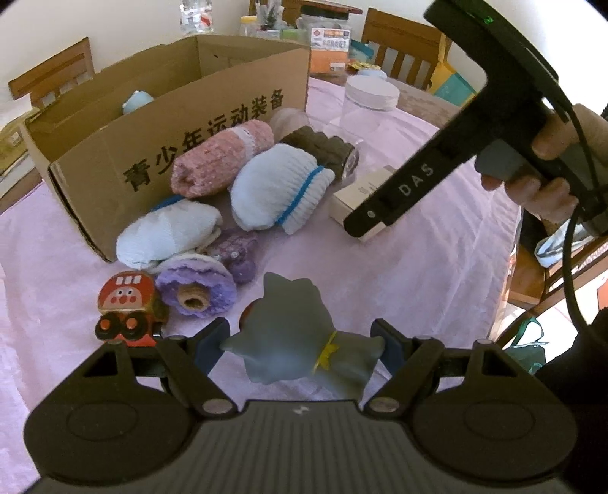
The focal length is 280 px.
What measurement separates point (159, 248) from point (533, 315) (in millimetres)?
933

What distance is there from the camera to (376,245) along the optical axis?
0.225 meters

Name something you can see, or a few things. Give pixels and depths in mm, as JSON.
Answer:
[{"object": "open cardboard box", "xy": [183, 124], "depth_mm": 193}, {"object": "red toy car", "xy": [125, 304], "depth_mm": 153}]

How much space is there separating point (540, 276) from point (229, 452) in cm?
96.2

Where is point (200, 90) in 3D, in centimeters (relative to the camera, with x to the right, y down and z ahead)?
(-7.8, -12.9, 18.5)

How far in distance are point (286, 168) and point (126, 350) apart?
169 mm

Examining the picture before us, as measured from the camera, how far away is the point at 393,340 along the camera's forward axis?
4.48 inches

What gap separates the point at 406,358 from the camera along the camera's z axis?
10.0 cm

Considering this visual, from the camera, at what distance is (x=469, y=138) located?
0.106 metres

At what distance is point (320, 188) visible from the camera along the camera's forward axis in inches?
8.29

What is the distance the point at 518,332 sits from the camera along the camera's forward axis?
2.160ft

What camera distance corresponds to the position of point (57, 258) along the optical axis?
0.198 m

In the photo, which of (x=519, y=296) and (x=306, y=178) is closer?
(x=306, y=178)

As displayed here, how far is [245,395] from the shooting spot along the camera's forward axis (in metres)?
0.154

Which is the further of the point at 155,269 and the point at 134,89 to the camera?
the point at 134,89

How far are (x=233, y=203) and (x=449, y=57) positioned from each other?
1.092m

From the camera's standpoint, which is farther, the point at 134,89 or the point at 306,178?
the point at 134,89

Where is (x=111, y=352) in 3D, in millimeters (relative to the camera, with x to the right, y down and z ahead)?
(-62, 32, 74)
